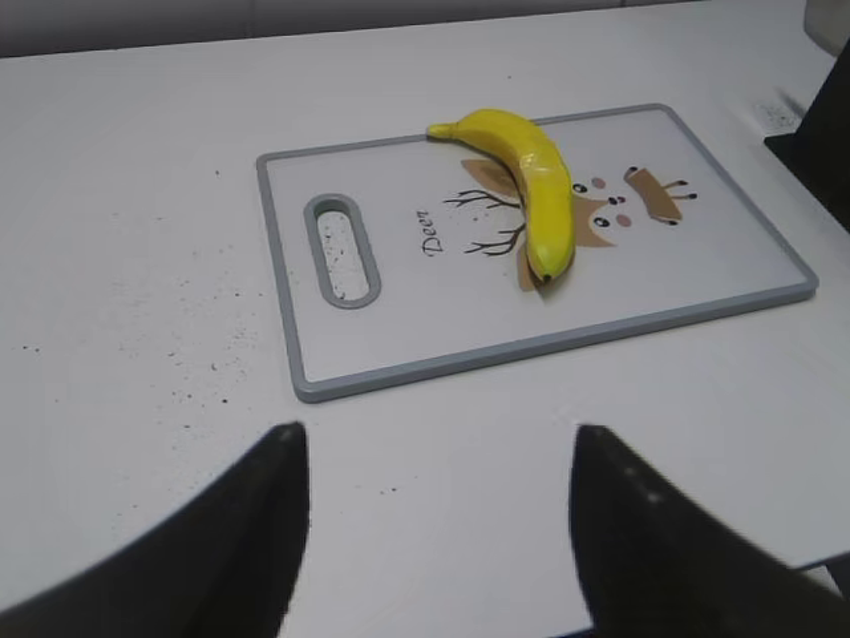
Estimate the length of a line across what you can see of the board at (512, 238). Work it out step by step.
Actual span ≈ 37.0 cm
Edge pixels: (276, 280), (747, 197)
Span in the image = √((747 − 276)² + (280 − 197)²) = 478 px
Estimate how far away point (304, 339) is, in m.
0.414
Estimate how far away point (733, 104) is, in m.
0.606
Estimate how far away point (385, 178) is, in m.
0.514
